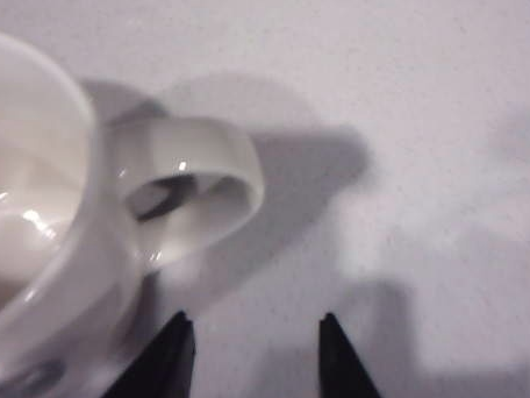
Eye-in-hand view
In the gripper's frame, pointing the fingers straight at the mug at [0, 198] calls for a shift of 10.4 cm to the left and 4.0 cm down.
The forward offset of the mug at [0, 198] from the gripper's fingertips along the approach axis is 8.6 cm.
